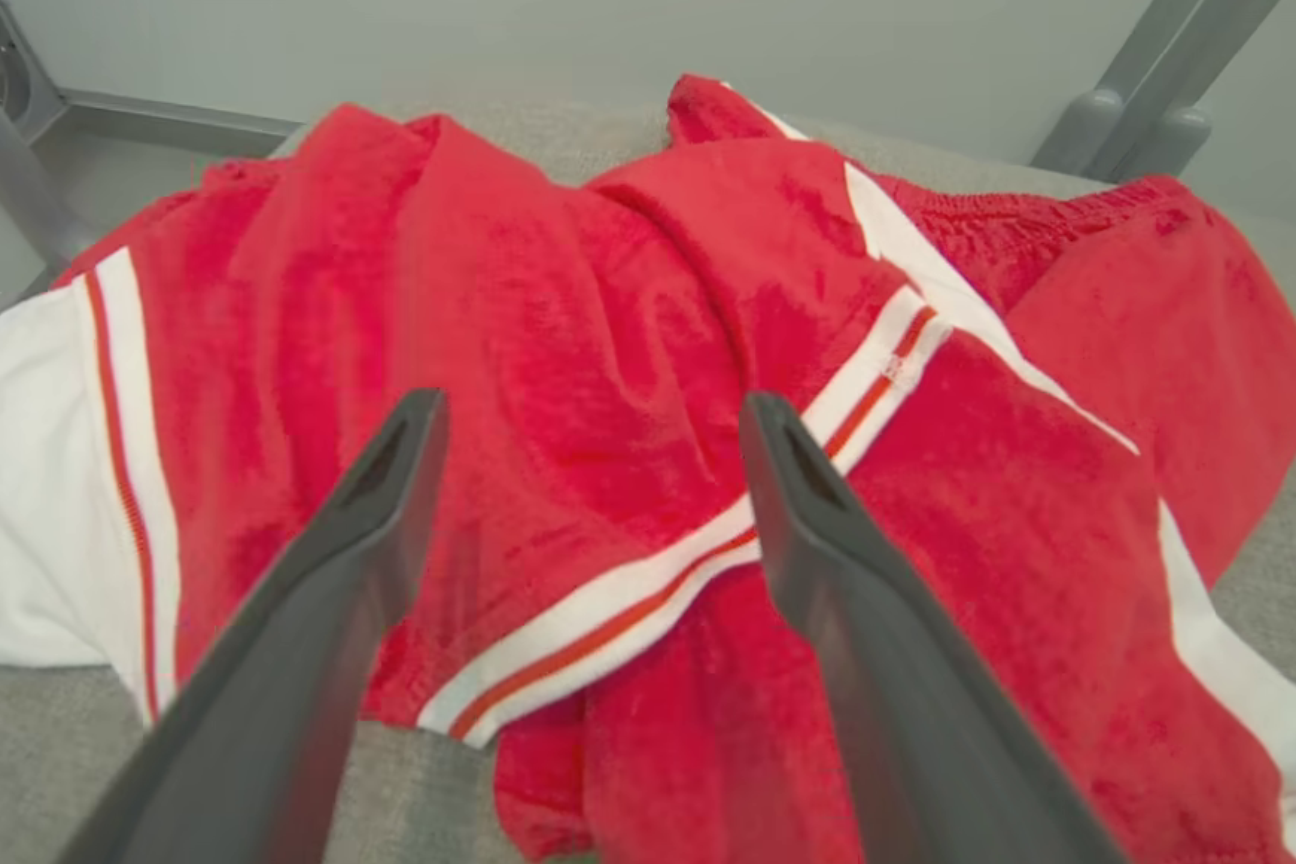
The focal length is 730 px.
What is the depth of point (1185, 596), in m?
0.149
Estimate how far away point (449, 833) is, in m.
0.154
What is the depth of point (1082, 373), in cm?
19.1
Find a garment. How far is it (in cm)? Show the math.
Position in the image: (145, 423)
Opposite edges: (545, 850), (783, 139)
Apparent size = √((783 - 545)² + (850 - 139)²) = 750 px
Real size ≈ 18.4 cm
Distance from the camera = focal length × real size / apparent size = 730 × 18.4 / 750 = 17.9 cm
